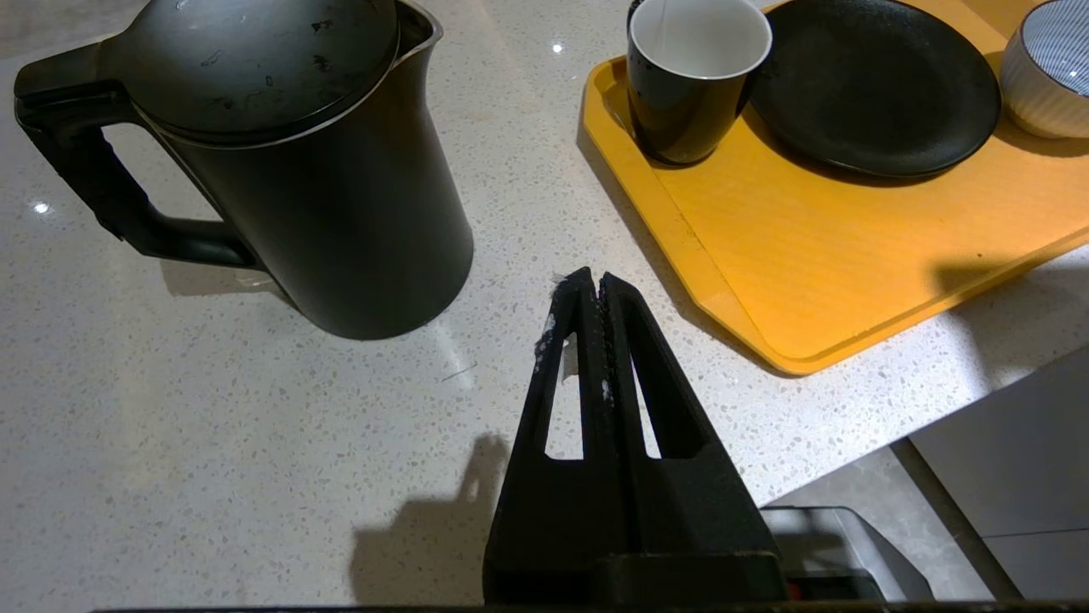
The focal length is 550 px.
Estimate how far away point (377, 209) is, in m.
0.274
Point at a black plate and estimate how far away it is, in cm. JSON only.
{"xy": [875, 88], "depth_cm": 44.3}
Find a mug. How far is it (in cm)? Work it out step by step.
Pixel: (698, 39)
Edges: (628, 82), (745, 82)
Apparent size = 745 − 628 = 117 px
Physical size ≈ 7.8 cm
Depth = focal length × physical size / apparent size = 550 × 7.8 / 117 = 36.7 cm
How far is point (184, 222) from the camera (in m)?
0.330
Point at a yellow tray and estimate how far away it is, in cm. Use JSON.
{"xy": [818, 260], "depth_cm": 38.7}
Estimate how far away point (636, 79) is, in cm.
36.7
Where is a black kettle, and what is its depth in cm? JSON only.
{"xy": [270, 86], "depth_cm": 22.0}
